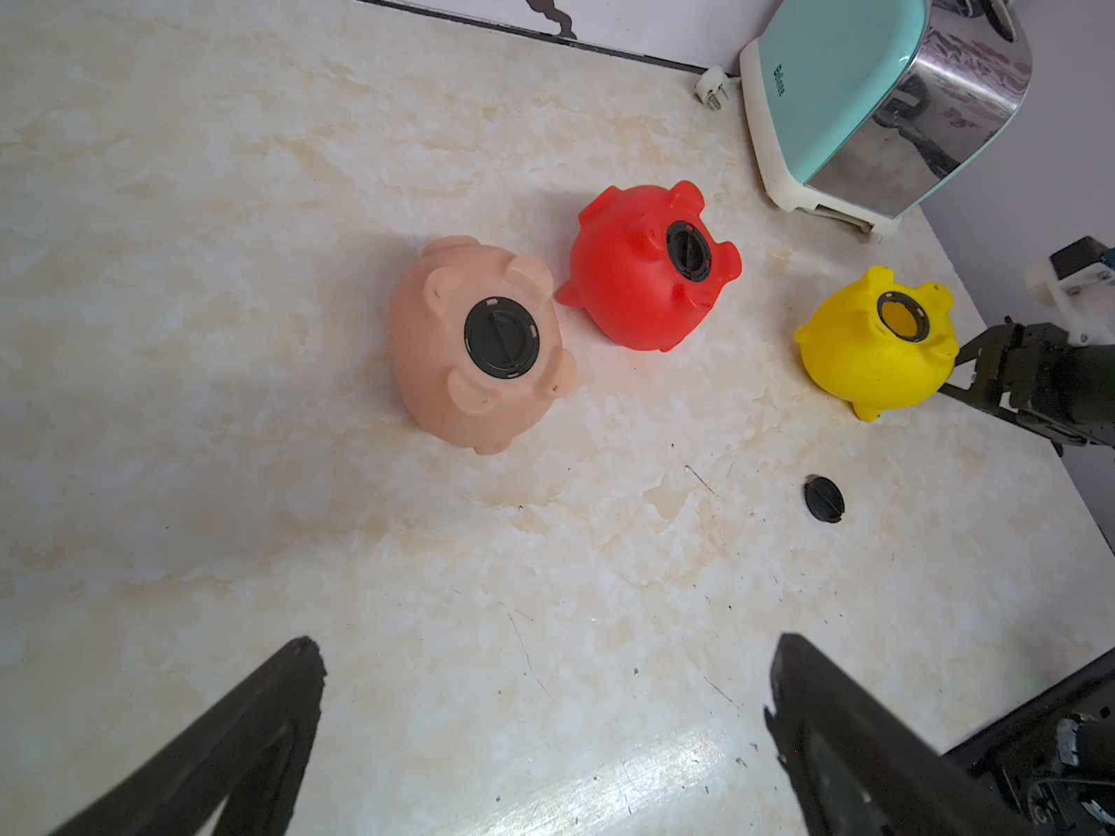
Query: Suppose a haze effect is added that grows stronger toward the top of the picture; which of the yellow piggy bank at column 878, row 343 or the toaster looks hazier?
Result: the toaster
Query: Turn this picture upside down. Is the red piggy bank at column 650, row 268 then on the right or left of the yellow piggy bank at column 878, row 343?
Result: right
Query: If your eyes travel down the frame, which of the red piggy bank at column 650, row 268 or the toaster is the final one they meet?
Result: the red piggy bank
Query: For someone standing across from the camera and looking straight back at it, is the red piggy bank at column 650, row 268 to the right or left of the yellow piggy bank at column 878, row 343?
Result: right
